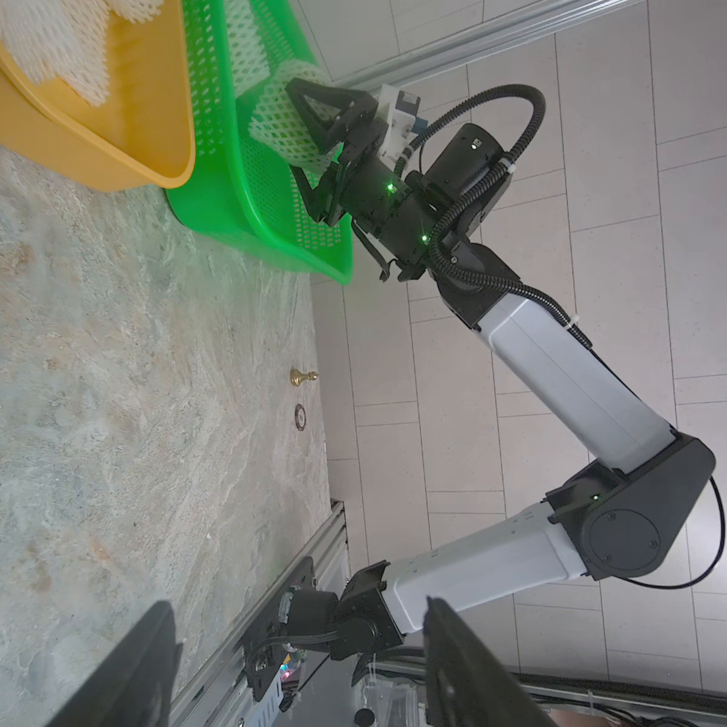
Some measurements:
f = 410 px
Centering the claw on the yellow tray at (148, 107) means moving it 114 millimetres left and 122 millimetres up.
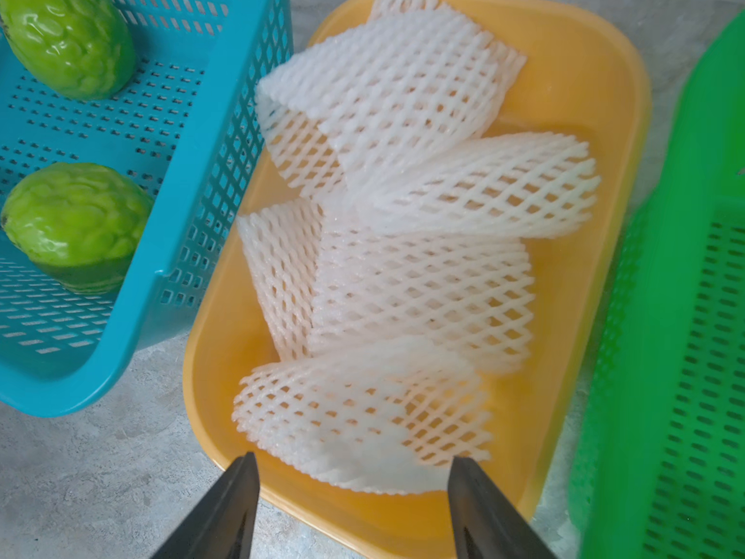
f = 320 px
Centering the claw on the fruit at (67, 33) means moving it 194 millimetres left and 132 millimetres up.
